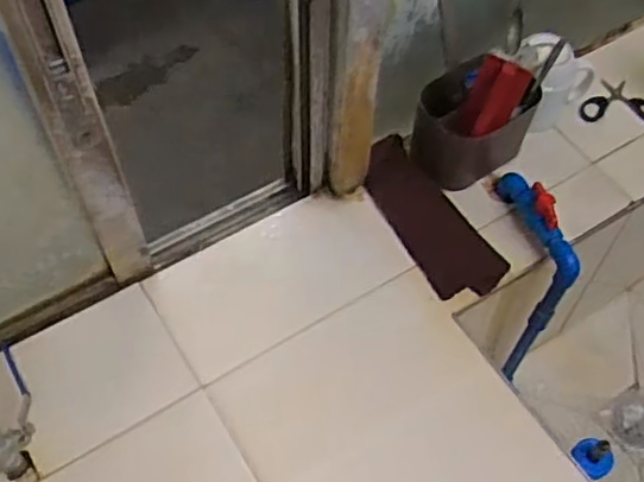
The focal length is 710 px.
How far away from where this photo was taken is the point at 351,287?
90.0 cm

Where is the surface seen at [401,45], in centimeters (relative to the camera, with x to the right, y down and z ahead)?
(9.4, -23.2, 85.1)

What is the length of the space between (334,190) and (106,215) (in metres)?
0.303

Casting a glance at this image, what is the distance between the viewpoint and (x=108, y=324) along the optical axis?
2.655ft

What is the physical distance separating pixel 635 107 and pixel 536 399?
0.494 metres

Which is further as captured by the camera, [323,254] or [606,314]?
[606,314]

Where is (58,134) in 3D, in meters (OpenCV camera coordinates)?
(-0.236, -0.095, 0.640)

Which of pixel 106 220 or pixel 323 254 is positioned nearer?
pixel 106 220

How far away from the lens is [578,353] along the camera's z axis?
123.4 cm

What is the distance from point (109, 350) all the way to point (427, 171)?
18.16 inches

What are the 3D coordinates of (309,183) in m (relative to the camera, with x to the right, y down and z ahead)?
(-0.017, -0.076, 0.947)

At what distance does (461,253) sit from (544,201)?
121 millimetres

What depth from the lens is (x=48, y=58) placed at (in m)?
0.582

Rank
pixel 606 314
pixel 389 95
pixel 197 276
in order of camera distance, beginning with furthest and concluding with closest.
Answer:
pixel 606 314 > pixel 389 95 > pixel 197 276

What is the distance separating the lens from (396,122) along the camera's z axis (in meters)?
0.978

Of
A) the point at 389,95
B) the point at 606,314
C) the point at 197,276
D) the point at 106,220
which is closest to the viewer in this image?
the point at 106,220

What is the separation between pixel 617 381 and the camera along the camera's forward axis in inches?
48.84

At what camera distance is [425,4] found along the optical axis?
0.830m

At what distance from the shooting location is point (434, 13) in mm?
841

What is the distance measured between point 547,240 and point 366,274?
227 millimetres

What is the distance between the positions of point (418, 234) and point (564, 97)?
299 millimetres

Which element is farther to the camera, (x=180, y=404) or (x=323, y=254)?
(x=323, y=254)

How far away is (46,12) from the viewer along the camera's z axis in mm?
551
